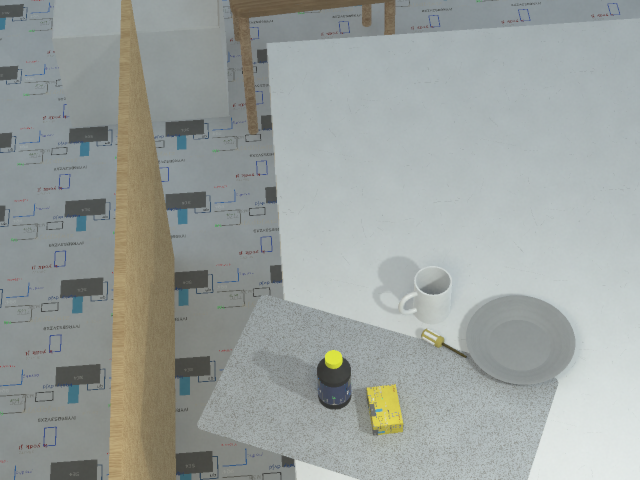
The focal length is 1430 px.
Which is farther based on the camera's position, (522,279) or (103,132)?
(103,132)

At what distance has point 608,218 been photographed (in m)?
2.802

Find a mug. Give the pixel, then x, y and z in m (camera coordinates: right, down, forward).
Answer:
[429, 295], at (0.198, 0.100, 2.586)

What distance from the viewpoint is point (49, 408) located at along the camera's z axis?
11.257 ft

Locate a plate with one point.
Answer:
(520, 339)

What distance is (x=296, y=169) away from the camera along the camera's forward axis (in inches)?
114.33

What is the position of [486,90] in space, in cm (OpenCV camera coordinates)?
(35.2, -31.6, 303.1)

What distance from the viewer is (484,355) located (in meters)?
2.594

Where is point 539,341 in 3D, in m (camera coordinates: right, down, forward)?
(0.401, 0.185, 2.617)

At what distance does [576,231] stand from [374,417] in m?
0.594

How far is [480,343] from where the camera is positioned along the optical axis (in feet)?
8.564

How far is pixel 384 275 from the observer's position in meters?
2.728

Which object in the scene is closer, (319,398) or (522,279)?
(319,398)

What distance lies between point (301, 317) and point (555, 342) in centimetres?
46.9

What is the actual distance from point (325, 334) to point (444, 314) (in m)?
0.222

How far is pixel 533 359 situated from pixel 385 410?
0.298m

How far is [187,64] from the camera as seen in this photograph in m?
3.855

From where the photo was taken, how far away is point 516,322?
264.6 centimetres

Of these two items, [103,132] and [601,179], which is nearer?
[601,179]
